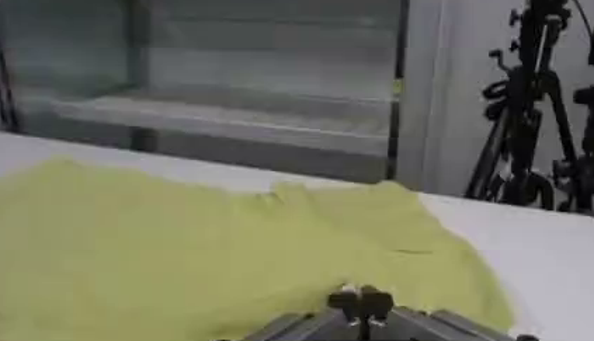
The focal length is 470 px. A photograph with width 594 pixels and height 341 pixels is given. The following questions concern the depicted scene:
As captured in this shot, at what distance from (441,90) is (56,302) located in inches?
48.66

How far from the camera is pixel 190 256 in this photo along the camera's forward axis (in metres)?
0.38

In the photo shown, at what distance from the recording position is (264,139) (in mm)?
1067

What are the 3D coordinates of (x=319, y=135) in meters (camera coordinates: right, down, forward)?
(0.051, -0.074, 1.008)

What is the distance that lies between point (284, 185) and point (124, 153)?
251mm

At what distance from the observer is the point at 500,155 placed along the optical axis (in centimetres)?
98.8

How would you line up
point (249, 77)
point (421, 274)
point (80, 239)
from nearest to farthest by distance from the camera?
1. point (421, 274)
2. point (80, 239)
3. point (249, 77)

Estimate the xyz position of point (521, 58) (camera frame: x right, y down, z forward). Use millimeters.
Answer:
(486, -243, 973)

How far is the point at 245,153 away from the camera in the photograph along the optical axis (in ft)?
4.89

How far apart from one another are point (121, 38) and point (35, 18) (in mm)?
287

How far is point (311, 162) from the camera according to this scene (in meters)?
1.40

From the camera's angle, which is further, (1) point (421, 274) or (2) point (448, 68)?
(2) point (448, 68)

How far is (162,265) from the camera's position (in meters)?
0.36

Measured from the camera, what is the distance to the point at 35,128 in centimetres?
128.0

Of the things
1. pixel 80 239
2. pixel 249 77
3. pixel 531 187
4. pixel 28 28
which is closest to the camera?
pixel 80 239

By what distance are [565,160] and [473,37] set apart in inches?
20.75

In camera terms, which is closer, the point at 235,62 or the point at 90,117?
the point at 90,117

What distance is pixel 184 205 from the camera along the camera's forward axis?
1.555 feet

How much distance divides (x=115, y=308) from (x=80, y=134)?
4.014 ft

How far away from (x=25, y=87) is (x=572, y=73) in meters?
1.45

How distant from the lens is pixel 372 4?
1.26 metres

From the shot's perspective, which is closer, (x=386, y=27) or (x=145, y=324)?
(x=145, y=324)

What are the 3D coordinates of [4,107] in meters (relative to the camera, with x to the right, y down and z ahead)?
(-0.704, -0.150, 1.218)
